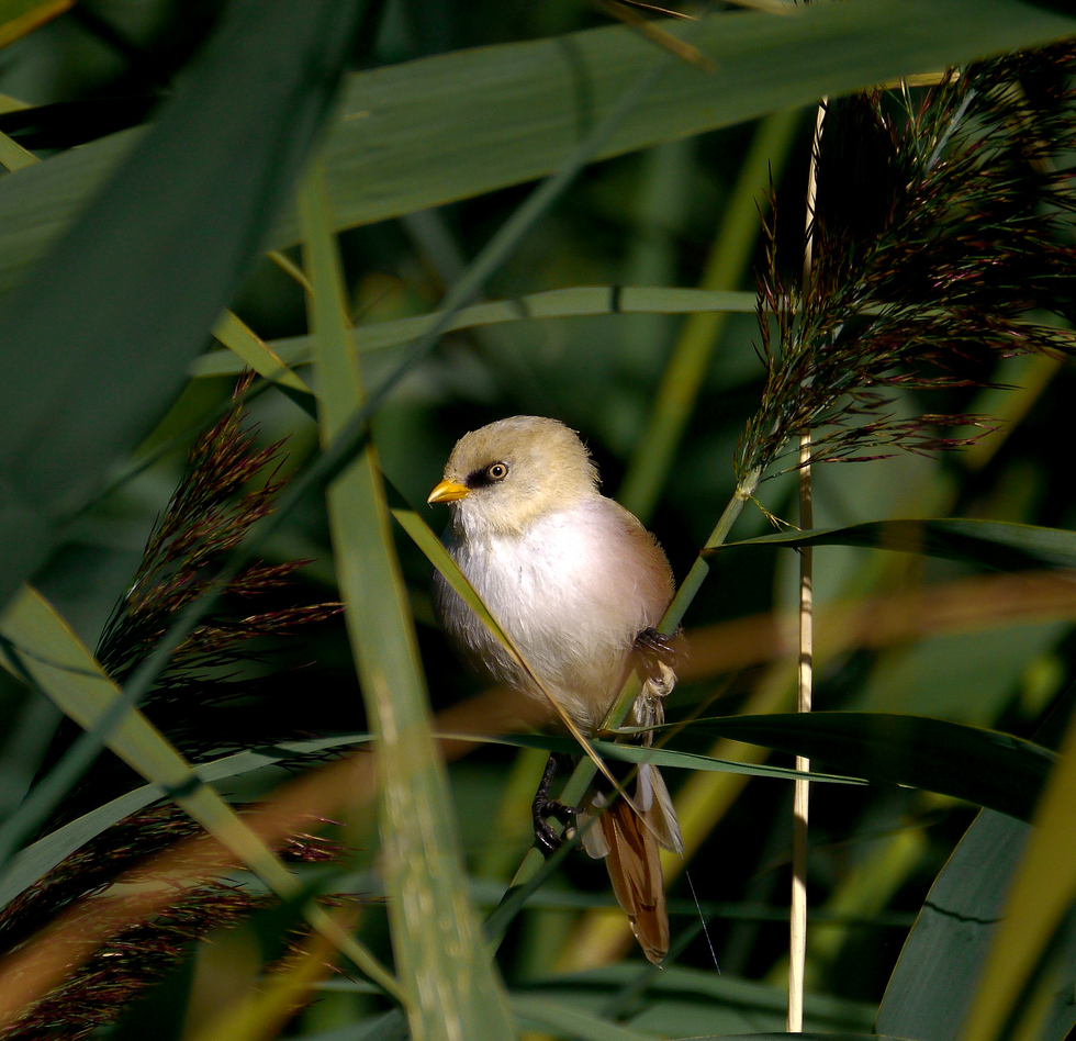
Could you tell me how far apart the vertical reed stalk near (806, 658) and the dark reed flower head near (183, 578) really are? Round it. Write numbers in words.
=> fourteen centimetres
